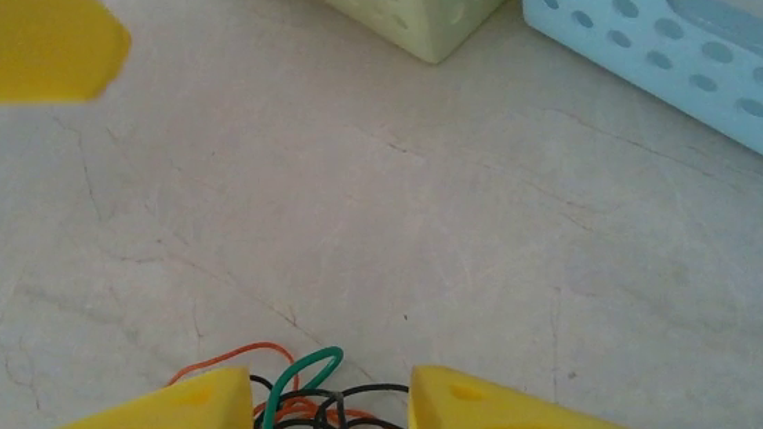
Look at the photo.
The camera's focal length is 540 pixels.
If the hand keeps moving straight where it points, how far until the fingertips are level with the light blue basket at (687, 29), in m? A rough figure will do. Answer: 0.09m.
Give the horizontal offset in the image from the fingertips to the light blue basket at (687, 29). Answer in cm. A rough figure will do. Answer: Right by 10cm.
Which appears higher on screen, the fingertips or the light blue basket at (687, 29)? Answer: The light blue basket at (687, 29).
